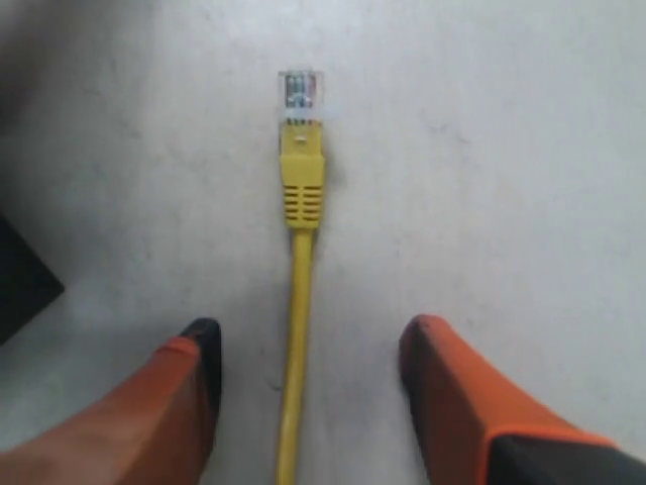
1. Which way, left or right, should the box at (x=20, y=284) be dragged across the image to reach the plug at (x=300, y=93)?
right
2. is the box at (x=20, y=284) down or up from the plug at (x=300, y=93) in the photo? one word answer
down
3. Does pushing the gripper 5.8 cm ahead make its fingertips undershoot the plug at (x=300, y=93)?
No.
